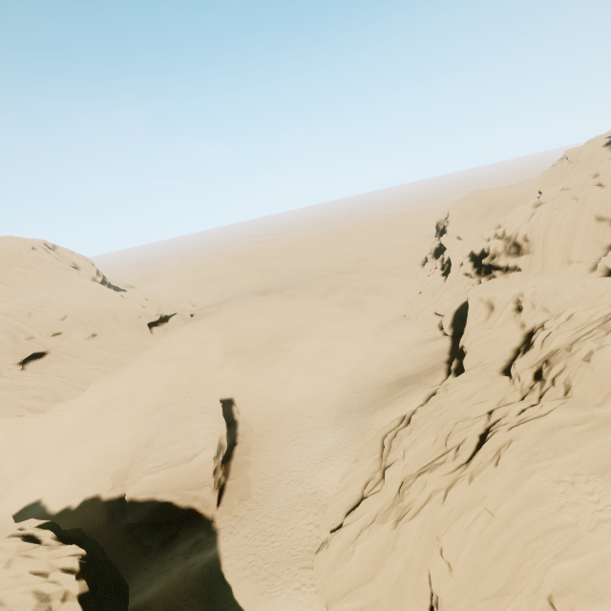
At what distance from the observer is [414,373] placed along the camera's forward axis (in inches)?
1305

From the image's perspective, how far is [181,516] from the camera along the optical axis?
2367cm

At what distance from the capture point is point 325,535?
20.0m

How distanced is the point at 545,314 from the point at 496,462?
47.1 ft

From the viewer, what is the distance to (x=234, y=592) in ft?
63.0

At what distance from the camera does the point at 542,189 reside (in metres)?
39.9

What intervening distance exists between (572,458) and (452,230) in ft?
169

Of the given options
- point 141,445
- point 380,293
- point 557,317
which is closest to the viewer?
point 557,317

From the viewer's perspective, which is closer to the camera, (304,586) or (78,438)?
(304,586)

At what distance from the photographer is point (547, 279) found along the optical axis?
27875 mm

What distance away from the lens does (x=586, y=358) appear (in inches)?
591

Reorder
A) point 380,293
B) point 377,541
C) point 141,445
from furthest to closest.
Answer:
point 380,293, point 141,445, point 377,541

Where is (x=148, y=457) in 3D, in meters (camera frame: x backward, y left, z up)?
(-25.23, 12.97, -12.58)

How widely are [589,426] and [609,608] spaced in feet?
21.2

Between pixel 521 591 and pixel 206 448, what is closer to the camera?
pixel 521 591

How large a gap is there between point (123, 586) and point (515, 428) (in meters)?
22.2

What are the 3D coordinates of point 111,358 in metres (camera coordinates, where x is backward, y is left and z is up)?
(-41.06, 26.11, -7.12)

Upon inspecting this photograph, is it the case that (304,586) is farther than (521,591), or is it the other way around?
(304,586)

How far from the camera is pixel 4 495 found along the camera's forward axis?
28188mm

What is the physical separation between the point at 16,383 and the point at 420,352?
4776cm

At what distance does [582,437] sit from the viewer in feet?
43.9

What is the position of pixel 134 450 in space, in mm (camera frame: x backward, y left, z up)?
(-29781, 16705, -14100)

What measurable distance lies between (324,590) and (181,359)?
29.9 metres
